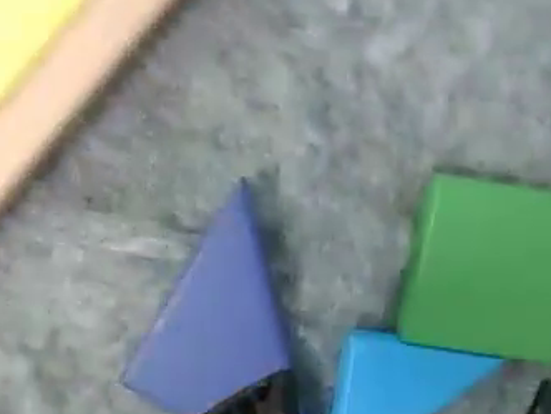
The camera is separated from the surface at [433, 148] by 6.4 inches.
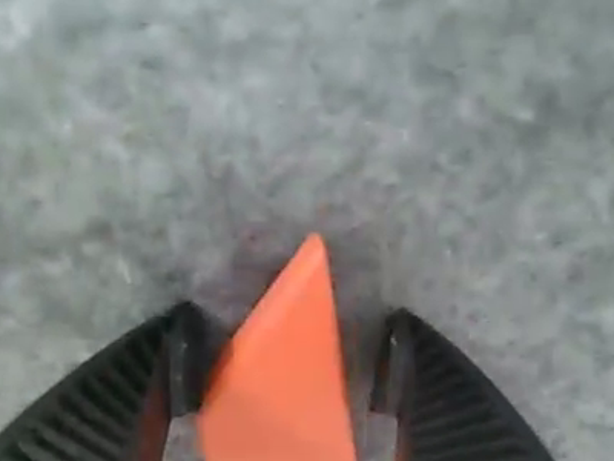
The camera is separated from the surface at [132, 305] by 4.1 inches.
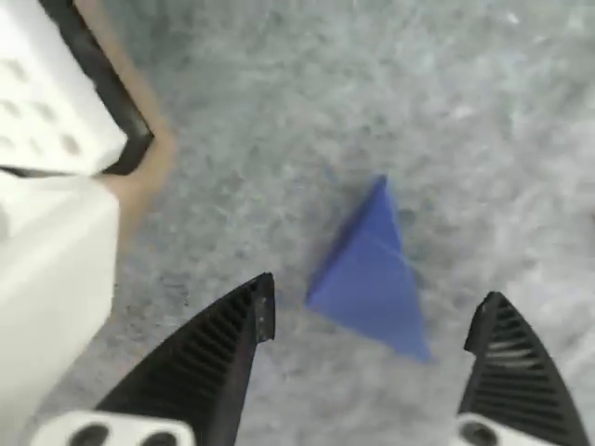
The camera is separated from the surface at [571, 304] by 5.9 inches.
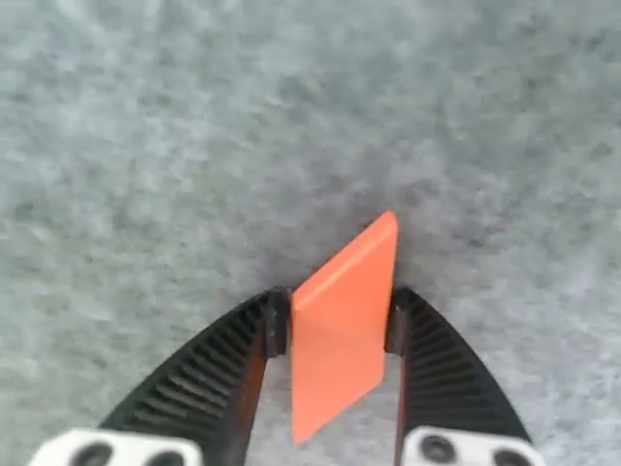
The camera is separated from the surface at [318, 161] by 4.1 inches.
